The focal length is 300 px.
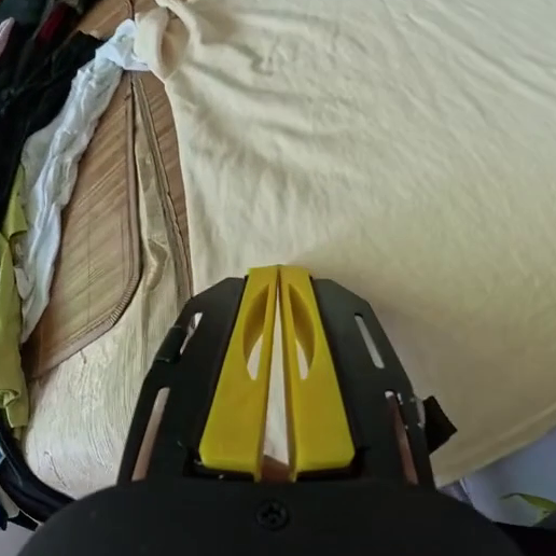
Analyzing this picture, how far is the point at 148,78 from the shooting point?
1.313 ft

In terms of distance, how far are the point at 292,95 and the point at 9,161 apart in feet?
1.68

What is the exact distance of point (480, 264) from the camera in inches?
6.48

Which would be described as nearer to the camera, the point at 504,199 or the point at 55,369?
the point at 504,199

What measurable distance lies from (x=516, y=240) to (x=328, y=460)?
7.21 inches

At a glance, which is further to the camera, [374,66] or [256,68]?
[256,68]

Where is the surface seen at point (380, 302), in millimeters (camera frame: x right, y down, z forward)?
(63, 15, 181)

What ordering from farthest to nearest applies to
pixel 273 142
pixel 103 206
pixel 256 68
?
pixel 103 206, pixel 256 68, pixel 273 142

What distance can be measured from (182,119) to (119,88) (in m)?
0.26

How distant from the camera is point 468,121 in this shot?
19.3cm

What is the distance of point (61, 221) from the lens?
0.40 metres

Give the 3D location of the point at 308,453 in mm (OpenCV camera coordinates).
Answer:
(7, 39, 61)

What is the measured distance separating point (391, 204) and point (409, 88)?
120mm

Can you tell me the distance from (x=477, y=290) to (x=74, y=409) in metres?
0.35

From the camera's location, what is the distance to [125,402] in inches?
8.27

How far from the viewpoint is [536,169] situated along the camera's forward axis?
6.41 inches

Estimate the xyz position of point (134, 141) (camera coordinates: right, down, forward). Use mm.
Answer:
(-194, -185, 361)

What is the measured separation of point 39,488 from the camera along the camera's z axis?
273 mm

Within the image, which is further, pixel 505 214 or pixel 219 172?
pixel 219 172

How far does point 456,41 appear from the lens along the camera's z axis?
0.699 ft

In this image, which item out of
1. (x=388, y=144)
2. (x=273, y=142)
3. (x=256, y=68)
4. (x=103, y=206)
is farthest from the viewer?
(x=103, y=206)

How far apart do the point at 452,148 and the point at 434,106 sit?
46 millimetres

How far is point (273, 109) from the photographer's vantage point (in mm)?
271
